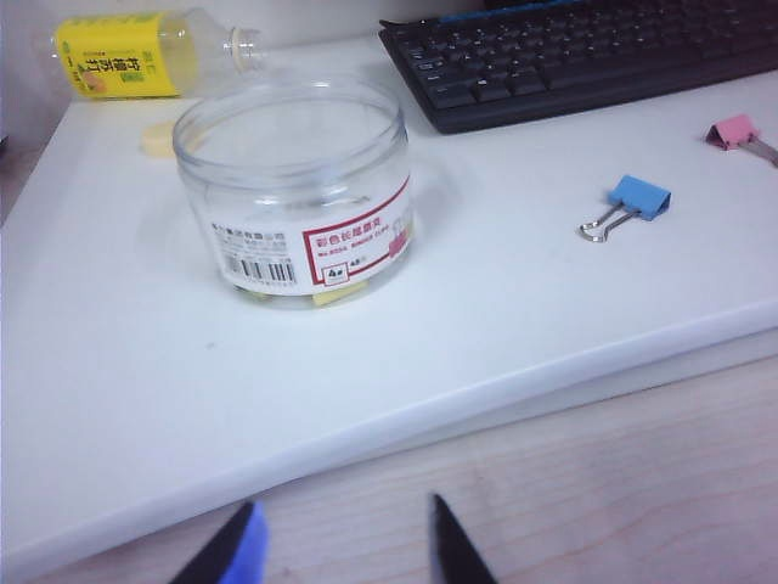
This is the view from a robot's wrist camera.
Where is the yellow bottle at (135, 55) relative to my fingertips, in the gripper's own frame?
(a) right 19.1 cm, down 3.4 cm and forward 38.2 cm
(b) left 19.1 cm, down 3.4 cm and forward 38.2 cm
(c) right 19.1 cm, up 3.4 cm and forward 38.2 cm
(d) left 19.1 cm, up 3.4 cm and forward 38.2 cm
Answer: d
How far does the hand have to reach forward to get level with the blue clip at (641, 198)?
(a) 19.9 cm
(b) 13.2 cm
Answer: a
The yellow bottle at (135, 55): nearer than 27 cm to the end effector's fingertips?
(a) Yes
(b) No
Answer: b
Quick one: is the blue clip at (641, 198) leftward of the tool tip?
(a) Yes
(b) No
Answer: b
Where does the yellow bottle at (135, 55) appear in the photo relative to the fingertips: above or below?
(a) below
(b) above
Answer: b
